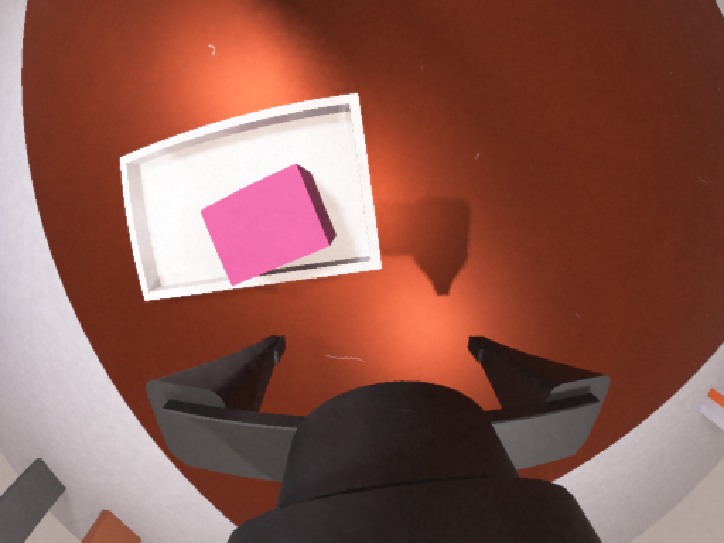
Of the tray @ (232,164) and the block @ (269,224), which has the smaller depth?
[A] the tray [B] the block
[B]
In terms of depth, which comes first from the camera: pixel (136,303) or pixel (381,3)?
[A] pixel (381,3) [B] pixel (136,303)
[A]
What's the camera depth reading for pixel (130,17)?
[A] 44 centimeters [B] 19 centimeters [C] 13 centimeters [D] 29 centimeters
[C]
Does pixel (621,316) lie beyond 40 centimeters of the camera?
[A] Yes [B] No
[B]
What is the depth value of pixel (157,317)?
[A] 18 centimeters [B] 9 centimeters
[A]
